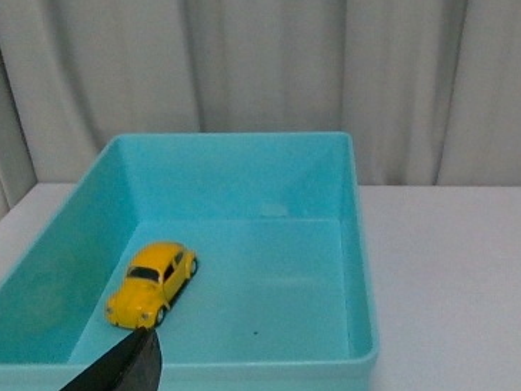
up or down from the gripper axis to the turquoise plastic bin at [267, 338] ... Down.
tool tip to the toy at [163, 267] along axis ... 31.1 centimetres.
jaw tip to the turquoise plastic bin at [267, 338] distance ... 37.3 centimetres.
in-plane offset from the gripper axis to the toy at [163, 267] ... 14.6 centimetres left, 20.8 centimetres down.
